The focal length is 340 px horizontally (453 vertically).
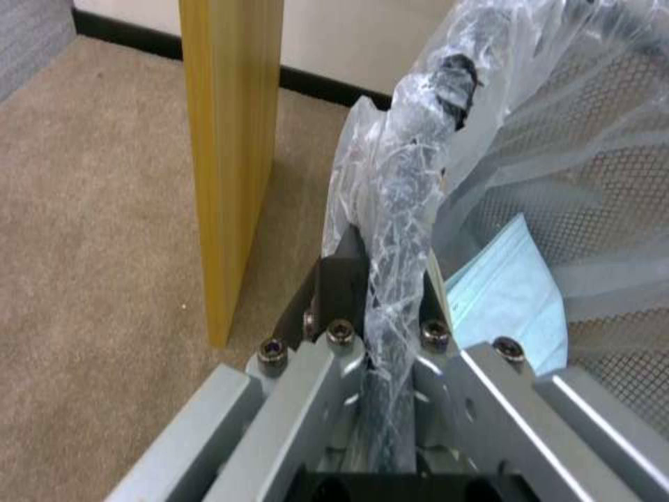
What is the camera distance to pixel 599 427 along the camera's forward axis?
0.067 m

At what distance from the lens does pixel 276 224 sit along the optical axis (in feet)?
2.160

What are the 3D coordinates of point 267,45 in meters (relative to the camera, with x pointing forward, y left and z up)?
(0.479, 0.096, 0.216)

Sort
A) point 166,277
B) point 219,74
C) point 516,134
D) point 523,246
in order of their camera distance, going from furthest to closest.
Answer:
1. point 166,277
2. point 219,74
3. point 523,246
4. point 516,134

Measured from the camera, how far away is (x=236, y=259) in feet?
1.595

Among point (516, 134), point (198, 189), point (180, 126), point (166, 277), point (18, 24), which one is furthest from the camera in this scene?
point (18, 24)

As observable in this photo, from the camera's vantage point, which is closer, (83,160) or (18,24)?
(83,160)

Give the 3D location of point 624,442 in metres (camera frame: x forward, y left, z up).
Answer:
(0.063, -0.054, -0.027)

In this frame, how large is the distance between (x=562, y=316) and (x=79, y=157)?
2.576 feet

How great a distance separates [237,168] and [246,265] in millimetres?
190

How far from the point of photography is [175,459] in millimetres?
65

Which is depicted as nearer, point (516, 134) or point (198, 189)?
point (516, 134)

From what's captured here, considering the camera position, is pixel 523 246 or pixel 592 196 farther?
pixel 523 246

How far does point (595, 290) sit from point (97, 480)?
0.501 meters

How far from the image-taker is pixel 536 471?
0.209ft

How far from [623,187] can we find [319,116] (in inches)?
30.65

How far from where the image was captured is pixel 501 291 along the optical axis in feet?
0.671

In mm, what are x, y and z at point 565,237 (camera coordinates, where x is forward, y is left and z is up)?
(209, -142, 6)

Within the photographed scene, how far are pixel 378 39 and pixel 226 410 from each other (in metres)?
0.878

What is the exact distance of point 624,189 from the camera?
18.1 centimetres

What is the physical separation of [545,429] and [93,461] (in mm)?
489

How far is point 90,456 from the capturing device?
1.301ft

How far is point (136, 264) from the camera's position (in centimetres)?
54.8
